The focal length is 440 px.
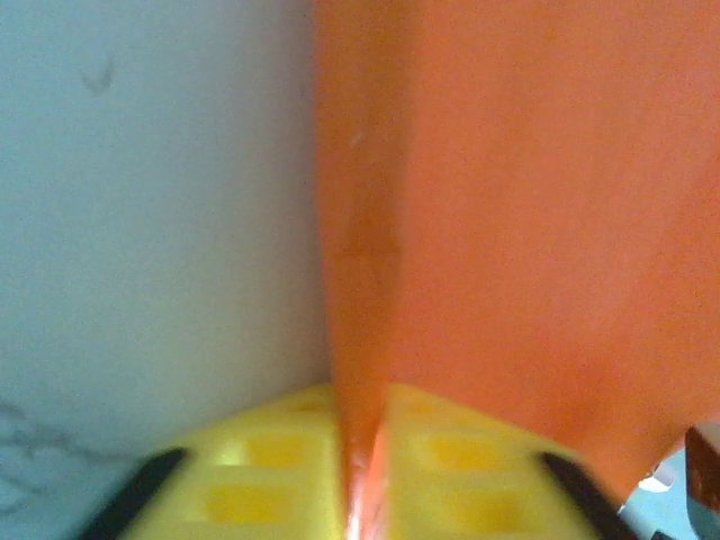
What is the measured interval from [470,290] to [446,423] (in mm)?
31

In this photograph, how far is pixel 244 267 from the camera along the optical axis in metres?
0.07

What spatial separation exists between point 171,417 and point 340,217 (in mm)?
42

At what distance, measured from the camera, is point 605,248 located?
109 mm

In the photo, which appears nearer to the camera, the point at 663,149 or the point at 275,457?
the point at 275,457

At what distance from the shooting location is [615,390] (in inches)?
5.25

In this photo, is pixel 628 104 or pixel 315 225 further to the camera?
pixel 628 104

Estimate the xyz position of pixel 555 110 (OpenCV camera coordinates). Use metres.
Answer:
(0.039, -0.031, 0.086)

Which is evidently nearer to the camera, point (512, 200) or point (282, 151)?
point (282, 151)

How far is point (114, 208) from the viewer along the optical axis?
0.05m

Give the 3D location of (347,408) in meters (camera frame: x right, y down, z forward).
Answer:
(-0.002, 0.025, 0.078)

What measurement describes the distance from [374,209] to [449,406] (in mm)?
38

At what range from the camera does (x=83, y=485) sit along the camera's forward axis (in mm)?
65

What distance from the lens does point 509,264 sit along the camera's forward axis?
96mm

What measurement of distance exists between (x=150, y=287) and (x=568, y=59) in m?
0.08

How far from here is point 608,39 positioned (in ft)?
0.28

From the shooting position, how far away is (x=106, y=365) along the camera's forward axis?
0.197 ft

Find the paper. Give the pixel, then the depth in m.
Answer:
(529,225), 0.095 m
